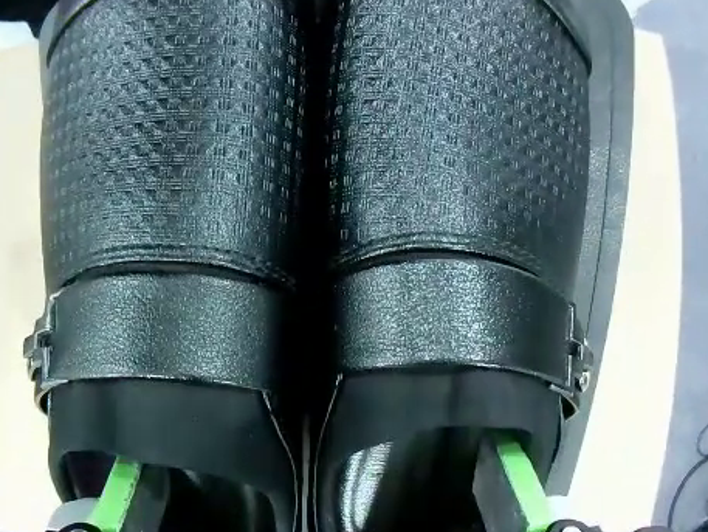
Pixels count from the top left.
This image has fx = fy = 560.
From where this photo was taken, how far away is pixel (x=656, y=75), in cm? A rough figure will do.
The distance between the lens and pixel (x=656, y=75) is 31 cm.
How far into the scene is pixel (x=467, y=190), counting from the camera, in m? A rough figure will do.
The camera sees pixel (x=467, y=190) at a depth of 0.11 m.
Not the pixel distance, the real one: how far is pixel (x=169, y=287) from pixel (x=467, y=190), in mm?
distance from pixel (x=169, y=287) to pixel (x=467, y=190) is roughly 61 mm
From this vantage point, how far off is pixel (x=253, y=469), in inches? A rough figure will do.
The estimated depth of pixel (x=253, y=469) from the camera is 4 in.
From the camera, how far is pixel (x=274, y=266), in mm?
In camera coordinates, pixel (x=274, y=266) has a depth of 113 mm.
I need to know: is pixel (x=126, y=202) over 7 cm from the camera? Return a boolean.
True
